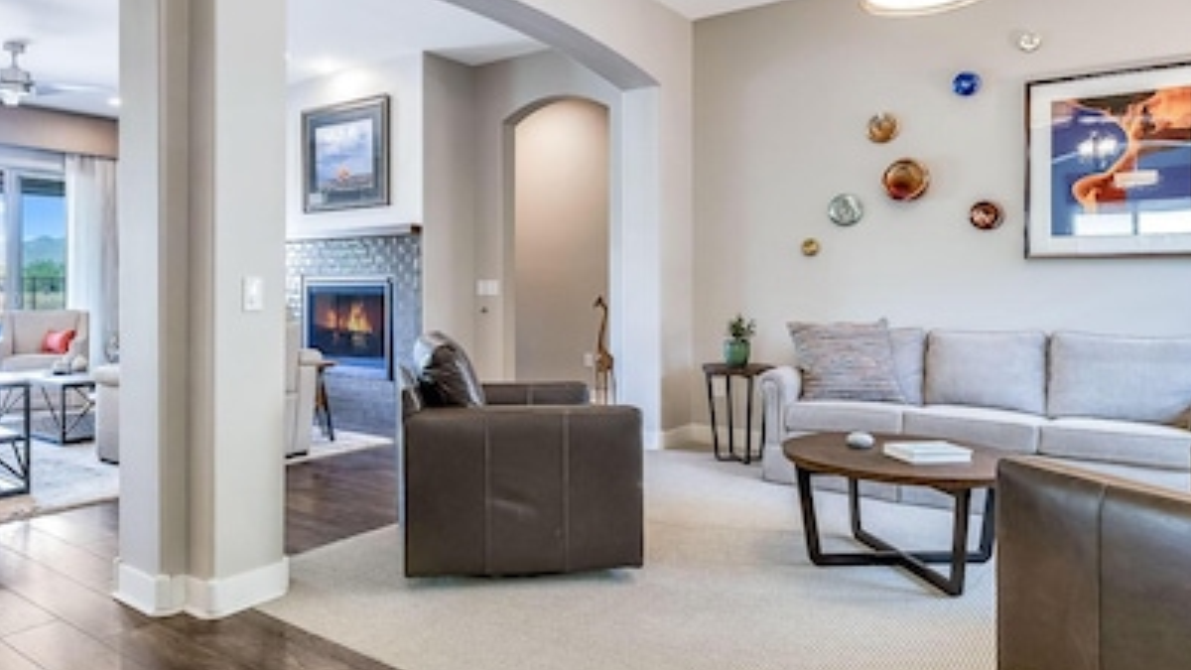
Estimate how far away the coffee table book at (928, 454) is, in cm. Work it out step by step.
Endpoints: (884, 453), (973, 452)
Actual span ≈ 33.8 cm
Span in pixels = sqrt((973 - 884)^2 + (453 - 452)^2) = 89 px
Focal length ≈ 800 px
Distance = focal length * actual span / span in pixels = 800 * 33.8 / 89 = 303.8 cm
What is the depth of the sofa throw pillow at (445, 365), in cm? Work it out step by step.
Endpoints: (438, 331), (438, 406)
Actual span ≈ 29.6 cm
Span in pixels = 406 - 331 = 75 px
Distance = focal length * actual span / span in pixels = 800 * 29.6 / 75 = 315.7 cm
